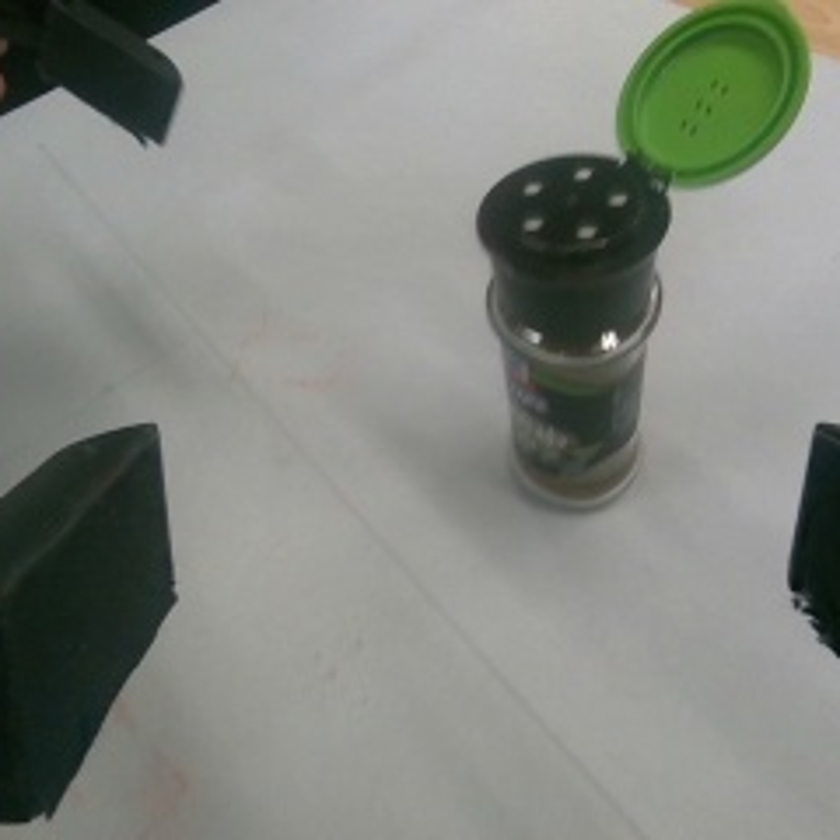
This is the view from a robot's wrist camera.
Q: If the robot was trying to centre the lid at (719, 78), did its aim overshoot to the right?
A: No
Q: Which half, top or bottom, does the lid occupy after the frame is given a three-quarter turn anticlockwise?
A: Bottom
